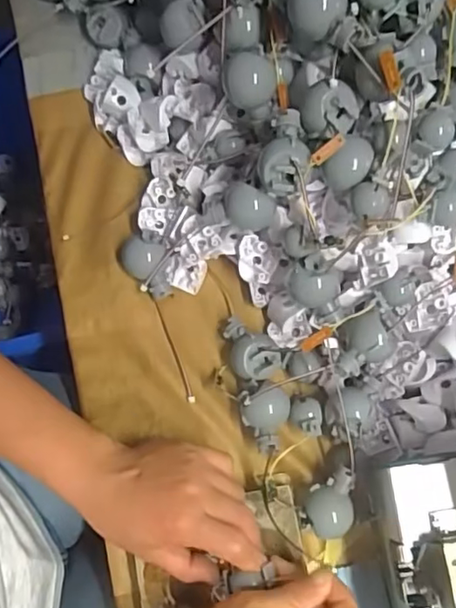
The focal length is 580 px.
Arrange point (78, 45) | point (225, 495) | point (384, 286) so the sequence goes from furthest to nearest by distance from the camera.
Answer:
1. point (78, 45)
2. point (384, 286)
3. point (225, 495)

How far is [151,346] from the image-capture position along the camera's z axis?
46.6cm

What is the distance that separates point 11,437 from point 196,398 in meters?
0.140

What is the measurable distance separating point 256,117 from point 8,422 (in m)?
0.269

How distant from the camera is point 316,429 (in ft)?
1.347

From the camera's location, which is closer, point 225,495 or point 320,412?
point 225,495

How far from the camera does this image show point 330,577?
0.336m

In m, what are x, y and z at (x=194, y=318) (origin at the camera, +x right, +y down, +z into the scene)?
(-0.026, 0.013, 0.474)

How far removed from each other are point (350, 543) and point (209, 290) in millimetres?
225

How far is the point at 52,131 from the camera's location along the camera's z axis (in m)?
0.537

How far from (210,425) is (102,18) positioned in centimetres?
37.0

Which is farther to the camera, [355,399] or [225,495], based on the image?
[355,399]

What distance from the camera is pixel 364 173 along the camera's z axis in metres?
0.393

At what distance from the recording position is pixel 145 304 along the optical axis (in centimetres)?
47.6

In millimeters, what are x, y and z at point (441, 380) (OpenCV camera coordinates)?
(156, 57, 414)

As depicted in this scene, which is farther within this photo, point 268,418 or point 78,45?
point 78,45

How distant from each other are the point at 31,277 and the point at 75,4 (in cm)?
44.7

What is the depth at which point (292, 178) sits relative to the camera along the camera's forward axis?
387mm

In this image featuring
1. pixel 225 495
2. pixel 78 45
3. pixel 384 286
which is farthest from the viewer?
pixel 78 45

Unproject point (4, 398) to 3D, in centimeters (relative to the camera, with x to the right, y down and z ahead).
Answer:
(-14.3, 6.1, 37.3)

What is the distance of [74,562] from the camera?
50.2 centimetres

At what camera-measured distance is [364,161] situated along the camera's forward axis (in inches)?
15.53

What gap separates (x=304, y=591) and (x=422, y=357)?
0.182m
